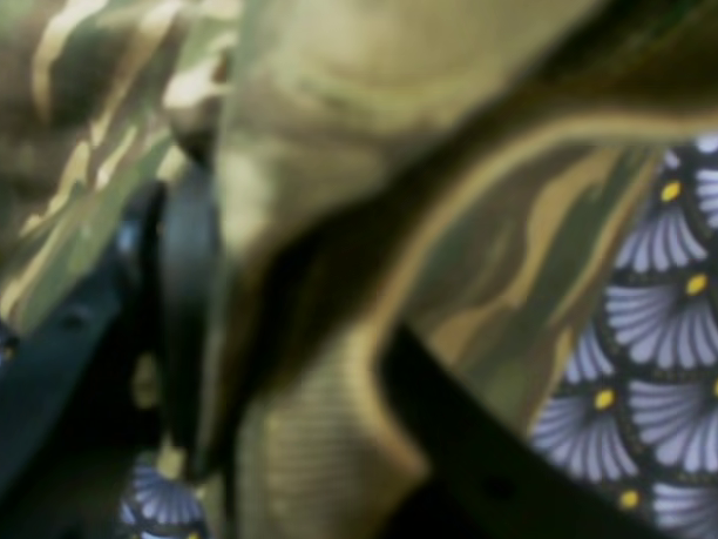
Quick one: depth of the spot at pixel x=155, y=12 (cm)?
24.7
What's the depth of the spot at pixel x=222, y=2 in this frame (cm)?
24.8
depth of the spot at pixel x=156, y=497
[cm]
23.1
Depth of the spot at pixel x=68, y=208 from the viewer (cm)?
25.2
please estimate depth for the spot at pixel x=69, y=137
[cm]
25.3
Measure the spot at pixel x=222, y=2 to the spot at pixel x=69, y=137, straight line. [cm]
8.4
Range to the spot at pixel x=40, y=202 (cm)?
25.7
